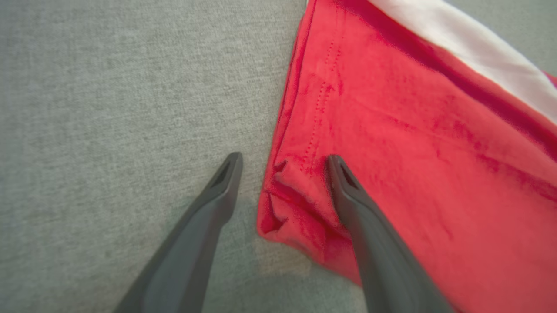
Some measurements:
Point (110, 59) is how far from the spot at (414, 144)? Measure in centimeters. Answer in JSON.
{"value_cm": 15.7}

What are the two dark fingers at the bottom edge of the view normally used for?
Gripping and holding things

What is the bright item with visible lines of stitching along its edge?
It is a piece of red fabric with stitched seams, possibly a garment.

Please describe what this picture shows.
Two dark gripper fingers are at the corner of a red stitched cloth with a white section, which lies on a grey, fabric-like surface.

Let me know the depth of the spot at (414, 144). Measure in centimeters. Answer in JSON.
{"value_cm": 11.2}

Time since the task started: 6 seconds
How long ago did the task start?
6 seconds

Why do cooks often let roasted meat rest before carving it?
Resting helps the meat keep more of its juices when it is cut.

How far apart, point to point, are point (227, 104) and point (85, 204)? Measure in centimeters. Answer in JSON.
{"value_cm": 7.1}

